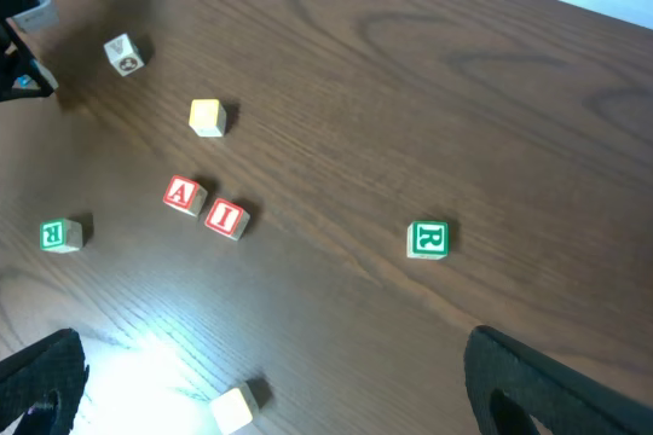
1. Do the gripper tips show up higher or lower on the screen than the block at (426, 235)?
lower
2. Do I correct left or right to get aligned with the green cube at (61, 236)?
left
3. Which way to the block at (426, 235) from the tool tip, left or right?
right
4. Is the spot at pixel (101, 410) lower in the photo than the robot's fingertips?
yes
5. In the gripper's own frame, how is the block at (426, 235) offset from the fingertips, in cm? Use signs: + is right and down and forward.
[13.8, 8.8, 23.6]
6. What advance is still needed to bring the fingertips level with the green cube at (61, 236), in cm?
29.3
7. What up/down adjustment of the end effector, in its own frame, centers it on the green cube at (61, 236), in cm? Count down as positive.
12.0
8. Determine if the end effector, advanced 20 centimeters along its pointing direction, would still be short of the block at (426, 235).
yes
